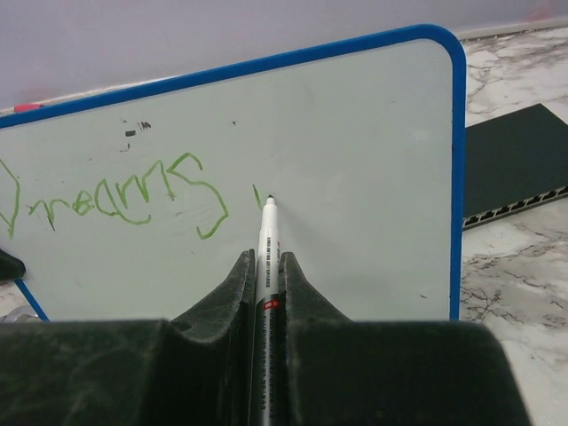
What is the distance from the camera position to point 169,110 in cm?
17.8

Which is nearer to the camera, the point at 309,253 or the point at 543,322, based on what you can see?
the point at 309,253

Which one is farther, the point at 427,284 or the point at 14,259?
the point at 14,259

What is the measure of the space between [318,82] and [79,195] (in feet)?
0.51

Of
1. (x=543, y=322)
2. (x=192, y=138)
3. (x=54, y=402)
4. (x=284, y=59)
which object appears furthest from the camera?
(x=543, y=322)

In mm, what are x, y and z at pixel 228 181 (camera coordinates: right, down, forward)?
(-32, -19, 192)

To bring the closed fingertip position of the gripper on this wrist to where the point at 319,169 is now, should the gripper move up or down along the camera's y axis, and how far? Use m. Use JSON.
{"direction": "up", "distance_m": 0.043}

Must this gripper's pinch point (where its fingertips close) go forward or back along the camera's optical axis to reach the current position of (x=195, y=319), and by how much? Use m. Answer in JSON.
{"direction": "back", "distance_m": 0.068}

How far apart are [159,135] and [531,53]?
48.9cm

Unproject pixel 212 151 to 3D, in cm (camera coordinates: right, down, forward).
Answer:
(-3.9, -3.4, 18.5)

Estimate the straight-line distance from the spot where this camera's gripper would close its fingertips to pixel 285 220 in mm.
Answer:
52

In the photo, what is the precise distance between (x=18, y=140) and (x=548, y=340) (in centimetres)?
37.1

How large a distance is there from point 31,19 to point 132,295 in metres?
0.58

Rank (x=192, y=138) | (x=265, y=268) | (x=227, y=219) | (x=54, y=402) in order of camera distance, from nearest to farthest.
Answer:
1. (x=54, y=402)
2. (x=265, y=268)
3. (x=192, y=138)
4. (x=227, y=219)

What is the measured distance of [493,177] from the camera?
315 mm

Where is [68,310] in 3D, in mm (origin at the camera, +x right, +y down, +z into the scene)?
(-162, 70, 256)

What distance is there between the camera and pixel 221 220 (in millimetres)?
204

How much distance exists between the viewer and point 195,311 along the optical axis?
87 mm

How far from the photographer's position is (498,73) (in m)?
0.43

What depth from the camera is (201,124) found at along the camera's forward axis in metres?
0.18

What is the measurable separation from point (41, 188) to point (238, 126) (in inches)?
5.17

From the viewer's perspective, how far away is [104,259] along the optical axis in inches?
9.01

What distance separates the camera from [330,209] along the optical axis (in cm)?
19.2

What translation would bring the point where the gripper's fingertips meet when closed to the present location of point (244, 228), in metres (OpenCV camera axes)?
(-0.019, -0.012, 0.056)

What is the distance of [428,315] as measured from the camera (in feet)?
0.72

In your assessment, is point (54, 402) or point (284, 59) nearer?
point (54, 402)

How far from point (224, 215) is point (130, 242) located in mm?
68
